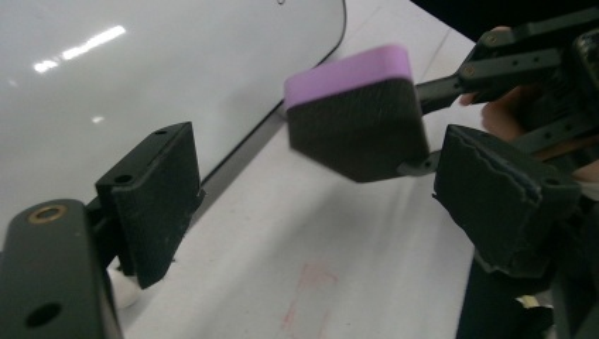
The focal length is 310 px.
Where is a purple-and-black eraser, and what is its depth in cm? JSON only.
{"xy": [355, 116], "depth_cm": 13.5}
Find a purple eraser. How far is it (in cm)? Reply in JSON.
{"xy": [382, 64], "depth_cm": 13.4}
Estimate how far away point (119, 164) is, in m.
0.07
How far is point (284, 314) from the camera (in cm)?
18.7
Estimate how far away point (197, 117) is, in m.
0.17
